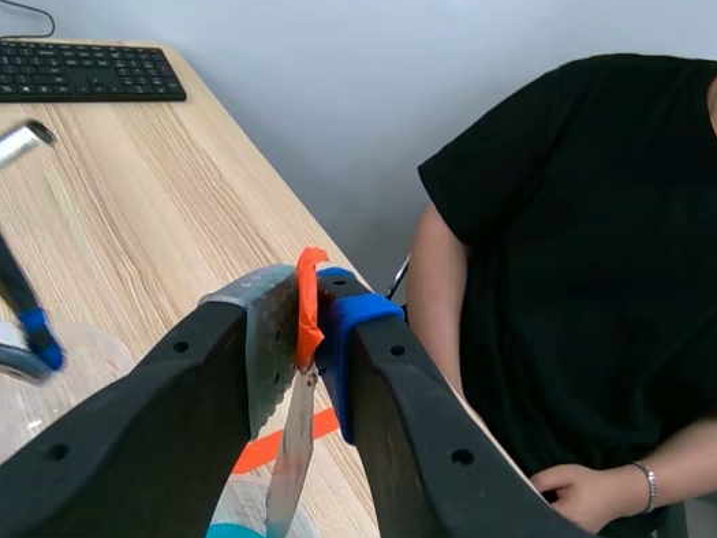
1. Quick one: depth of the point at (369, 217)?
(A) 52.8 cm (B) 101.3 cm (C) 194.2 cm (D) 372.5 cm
(B)
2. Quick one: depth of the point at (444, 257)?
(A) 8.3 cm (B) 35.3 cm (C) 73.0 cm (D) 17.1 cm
(C)
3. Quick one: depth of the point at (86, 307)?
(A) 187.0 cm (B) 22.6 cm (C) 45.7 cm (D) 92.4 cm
(C)
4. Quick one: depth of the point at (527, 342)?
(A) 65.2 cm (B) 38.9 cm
(A)
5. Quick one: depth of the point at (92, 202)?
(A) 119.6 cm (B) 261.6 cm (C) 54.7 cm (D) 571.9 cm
(C)
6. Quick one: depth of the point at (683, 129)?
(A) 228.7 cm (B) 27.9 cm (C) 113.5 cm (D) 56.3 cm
(D)
